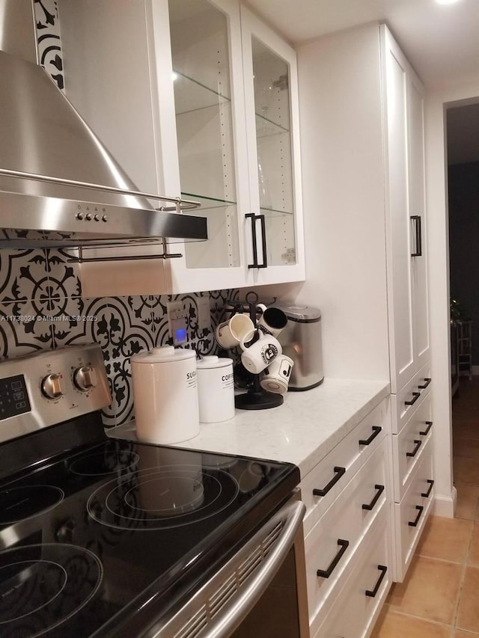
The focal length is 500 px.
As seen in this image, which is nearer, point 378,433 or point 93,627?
point 93,627

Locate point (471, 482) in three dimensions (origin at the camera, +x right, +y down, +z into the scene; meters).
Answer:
(1.32, 0.93, 2.84)

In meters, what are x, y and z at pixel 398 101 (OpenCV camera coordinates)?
(0.59, -0.81, 1.86)

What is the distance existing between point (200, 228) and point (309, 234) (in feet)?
2.94

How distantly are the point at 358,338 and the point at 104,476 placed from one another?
107 centimetres

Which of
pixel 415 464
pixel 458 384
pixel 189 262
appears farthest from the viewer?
pixel 458 384

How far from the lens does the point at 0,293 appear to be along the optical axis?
114 cm

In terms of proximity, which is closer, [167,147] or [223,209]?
[167,147]

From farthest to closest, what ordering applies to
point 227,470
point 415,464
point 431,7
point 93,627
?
1. point 415,464
2. point 431,7
3. point 227,470
4. point 93,627

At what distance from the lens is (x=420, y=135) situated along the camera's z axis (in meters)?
2.26

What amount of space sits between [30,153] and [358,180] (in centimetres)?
119

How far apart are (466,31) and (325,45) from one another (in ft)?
1.62

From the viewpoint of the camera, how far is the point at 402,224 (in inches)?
74.9

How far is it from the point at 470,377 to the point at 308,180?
165 inches

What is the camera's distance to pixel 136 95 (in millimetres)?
1202

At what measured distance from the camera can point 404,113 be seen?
6.40 feet

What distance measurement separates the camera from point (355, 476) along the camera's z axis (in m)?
1.47

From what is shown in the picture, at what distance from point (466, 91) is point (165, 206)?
1740mm

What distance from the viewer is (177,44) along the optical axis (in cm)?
127

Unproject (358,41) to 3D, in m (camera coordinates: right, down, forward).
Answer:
(0.41, -0.96, 1.72)

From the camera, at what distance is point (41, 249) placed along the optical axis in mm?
1237

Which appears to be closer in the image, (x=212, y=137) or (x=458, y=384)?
(x=212, y=137)

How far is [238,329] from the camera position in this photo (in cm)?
163
